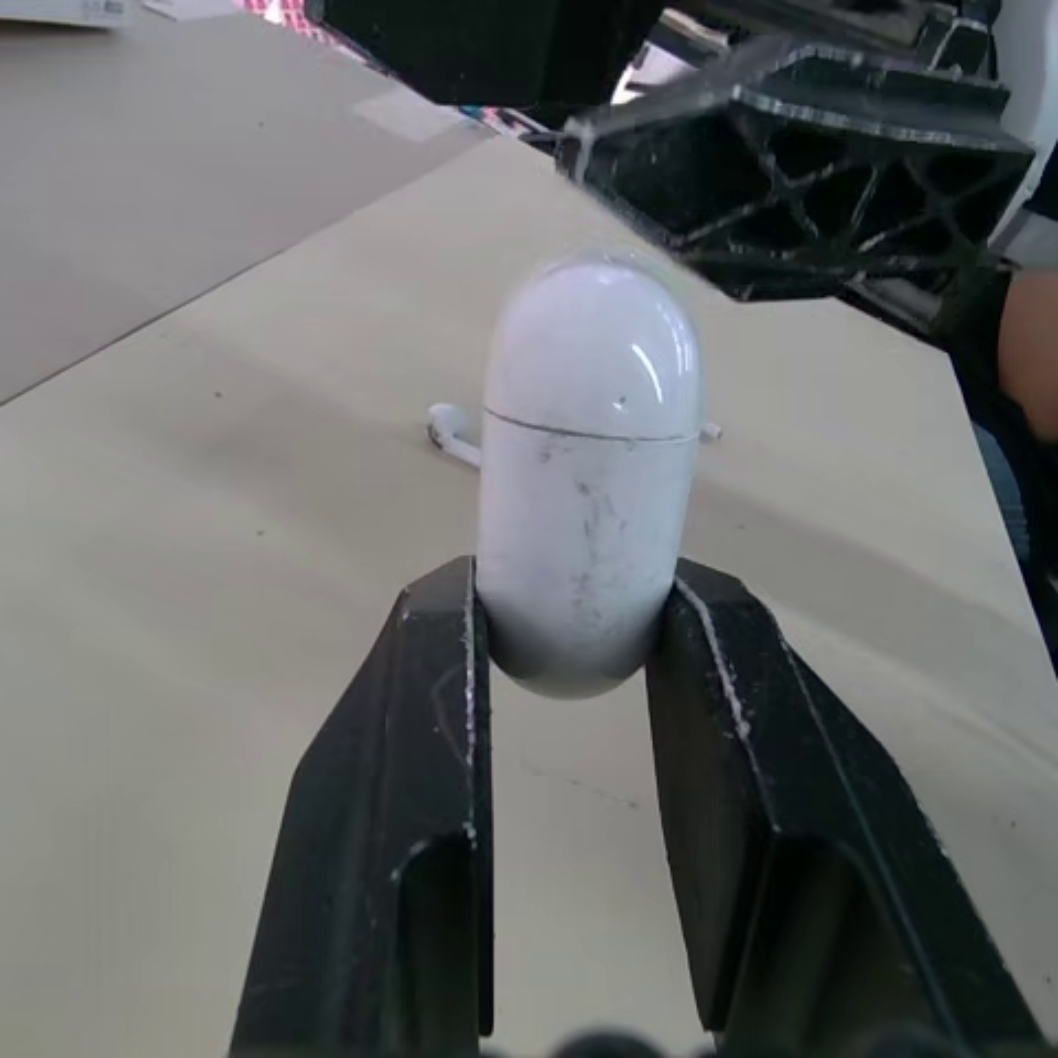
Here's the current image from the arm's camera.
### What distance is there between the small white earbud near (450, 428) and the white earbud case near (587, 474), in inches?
9.5

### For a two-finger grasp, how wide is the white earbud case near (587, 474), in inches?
0.8

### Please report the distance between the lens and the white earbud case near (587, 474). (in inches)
3.1

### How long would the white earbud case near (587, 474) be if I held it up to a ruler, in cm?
4.3

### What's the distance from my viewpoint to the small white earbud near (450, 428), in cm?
31.6

